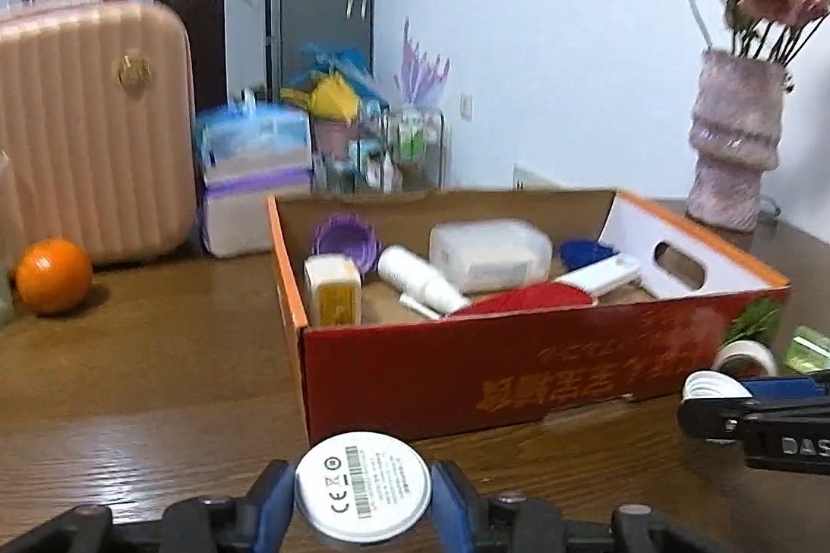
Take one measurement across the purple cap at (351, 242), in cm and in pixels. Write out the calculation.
Real span ≈ 5.3 cm
Edge pixels: (318, 227), (378, 254)
Span in pixels = √((378 − 318)² + (254 − 227)²) = 66 px
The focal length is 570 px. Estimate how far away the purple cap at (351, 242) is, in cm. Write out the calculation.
Depth = focal length × real span / span in pixels = 570 × 5.3 / 66 = 45.8 cm
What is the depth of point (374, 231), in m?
0.459
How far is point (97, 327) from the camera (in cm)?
39.2
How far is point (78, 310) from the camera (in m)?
0.418
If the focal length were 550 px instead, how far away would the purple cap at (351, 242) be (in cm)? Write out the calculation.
Depth = focal length × real span / span in pixels = 550 × 5.3 / 66 = 44.2 cm
